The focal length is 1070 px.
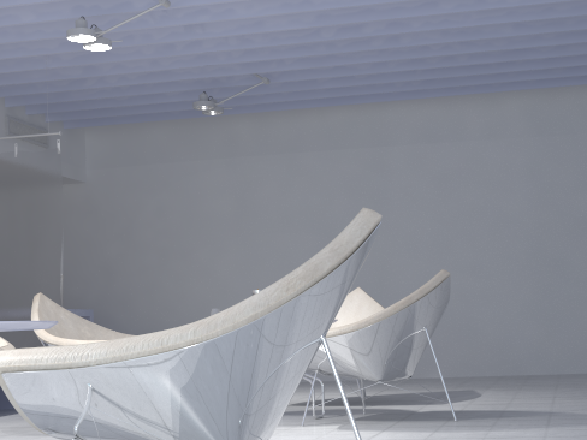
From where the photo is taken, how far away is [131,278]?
1035 cm

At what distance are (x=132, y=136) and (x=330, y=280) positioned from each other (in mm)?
8423

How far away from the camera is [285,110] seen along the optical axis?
965 cm

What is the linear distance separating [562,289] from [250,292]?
9.41 feet

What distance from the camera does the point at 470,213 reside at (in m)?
9.57

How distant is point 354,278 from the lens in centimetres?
244

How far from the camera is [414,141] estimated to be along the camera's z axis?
9764 mm

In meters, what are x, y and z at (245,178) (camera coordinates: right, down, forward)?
(-0.44, -0.39, 10.14)

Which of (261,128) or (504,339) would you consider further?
(261,128)

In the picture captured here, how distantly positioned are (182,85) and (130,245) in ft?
7.21

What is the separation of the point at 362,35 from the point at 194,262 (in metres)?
3.60

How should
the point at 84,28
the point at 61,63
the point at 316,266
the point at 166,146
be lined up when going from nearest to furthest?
the point at 316,266 < the point at 84,28 < the point at 61,63 < the point at 166,146

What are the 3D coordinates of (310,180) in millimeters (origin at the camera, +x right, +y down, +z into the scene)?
(165, -360, 9976)

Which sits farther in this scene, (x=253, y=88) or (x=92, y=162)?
(x=92, y=162)

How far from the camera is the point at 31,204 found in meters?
7.83

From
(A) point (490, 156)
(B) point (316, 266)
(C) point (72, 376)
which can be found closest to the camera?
(C) point (72, 376)

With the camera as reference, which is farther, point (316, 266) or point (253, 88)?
point (253, 88)

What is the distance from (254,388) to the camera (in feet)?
7.23

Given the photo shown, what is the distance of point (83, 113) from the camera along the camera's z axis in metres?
9.75

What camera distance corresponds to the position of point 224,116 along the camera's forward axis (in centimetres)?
1025

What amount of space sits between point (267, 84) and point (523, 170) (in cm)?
242

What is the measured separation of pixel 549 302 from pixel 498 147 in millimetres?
1461

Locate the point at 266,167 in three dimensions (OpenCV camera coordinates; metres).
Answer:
(-0.25, -0.49, 10.10)
